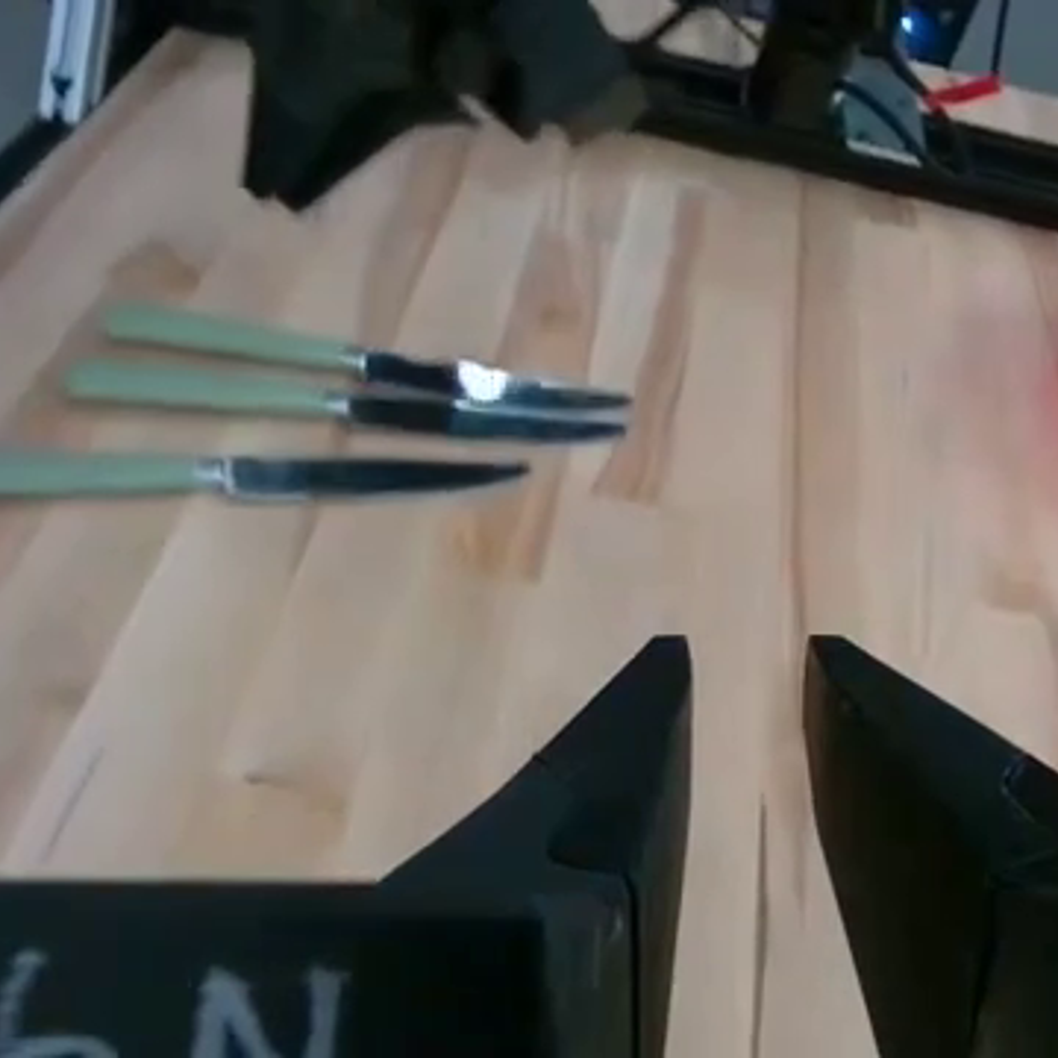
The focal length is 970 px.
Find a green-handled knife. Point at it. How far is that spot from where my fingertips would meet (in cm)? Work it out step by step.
Where the fingertips would meet: at (769, 692), depth ≈ 10.9 cm
Green-handled knife: at (104, 380), depth ≈ 37.7 cm
Ahead = object depth - fingertip depth = 37.7 - 10.9 = 26.8 cm
Right of the fingertips ≈ -23.6 cm
Down from the fingertips ≈ -7.7 cm
Straight-line distance = sqrt(ahead^2 + right^2 + down^2) = sqrt(26.8^2 + (-23.6)^2 + (-7.7)^2) = 36.5 cm
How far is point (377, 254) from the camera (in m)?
0.460
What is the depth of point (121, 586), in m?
0.328
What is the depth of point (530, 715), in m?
0.330
